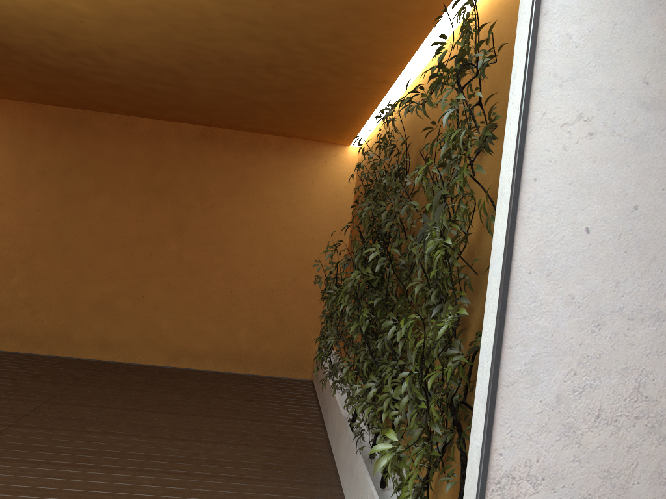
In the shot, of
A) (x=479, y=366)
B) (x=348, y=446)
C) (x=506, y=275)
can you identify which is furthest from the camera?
(x=348, y=446)

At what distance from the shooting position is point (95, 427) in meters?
4.59

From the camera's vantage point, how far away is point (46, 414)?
4760mm

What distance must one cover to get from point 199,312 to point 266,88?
3166 mm

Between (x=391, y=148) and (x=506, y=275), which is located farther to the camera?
(x=391, y=148)

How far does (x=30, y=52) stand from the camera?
486cm

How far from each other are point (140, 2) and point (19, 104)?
4269 millimetres

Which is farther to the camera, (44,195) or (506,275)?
(44,195)

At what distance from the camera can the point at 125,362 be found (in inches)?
277

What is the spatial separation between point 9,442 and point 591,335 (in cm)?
406

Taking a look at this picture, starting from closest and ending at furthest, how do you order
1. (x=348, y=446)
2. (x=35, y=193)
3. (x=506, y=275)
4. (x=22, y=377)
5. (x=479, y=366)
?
1. (x=506, y=275)
2. (x=479, y=366)
3. (x=348, y=446)
4. (x=22, y=377)
5. (x=35, y=193)

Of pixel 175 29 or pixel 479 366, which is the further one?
pixel 175 29

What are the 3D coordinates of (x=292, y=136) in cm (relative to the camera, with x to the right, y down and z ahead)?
(-50, -140, 716)

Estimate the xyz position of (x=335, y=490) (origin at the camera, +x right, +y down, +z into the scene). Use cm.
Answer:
(2, 163, 390)

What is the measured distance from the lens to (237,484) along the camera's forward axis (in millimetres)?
3822

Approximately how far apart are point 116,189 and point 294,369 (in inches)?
123

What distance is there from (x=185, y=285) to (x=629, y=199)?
6.12m

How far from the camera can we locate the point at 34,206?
6.94m

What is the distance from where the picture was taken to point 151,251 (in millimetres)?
7075

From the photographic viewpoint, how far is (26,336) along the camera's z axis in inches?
273

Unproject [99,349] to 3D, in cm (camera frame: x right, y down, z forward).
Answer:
(-284, 122, 702)

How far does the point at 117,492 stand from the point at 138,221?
414 cm

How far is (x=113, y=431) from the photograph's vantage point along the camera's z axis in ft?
15.0
